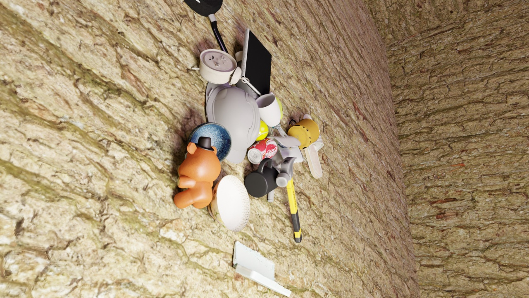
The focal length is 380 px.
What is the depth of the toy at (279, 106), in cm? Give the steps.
Endpoints: (271, 92), (282, 118)
Physical size: about 10.1 cm
Size in the image = sqrt((282 - 271)^2 + (118 - 92)^2) = 28 px
Depth = focal length * physical size / size in the image = 380 * 10.1 / 28 = 137.1 cm
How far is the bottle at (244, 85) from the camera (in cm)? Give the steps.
Endpoints: (237, 51), (255, 99)
Physical size: about 16.6 cm
Size in the image = sqrt((255 - 237)^2 + (99 - 51)^2) = 51 px
Depth = focal length * physical size / size in the image = 380 * 16.6 / 51 = 123.7 cm
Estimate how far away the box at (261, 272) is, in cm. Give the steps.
Endpoints: (232, 260), (291, 292)
Physical size: about 18.3 cm
Size in the image = sqrt((291 - 232)^2 + (292 - 260)^2) = 67 px
Depth = focal length * physical size / size in the image = 380 * 18.3 / 67 = 103.8 cm
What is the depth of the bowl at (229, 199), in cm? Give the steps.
Endpoints: (230, 174), (230, 230)
Physical size: about 14.3 cm
Size in the image = 230 - 174 = 56 px
Depth = focal length * physical size / size in the image = 380 * 14.3 / 56 = 97.0 cm
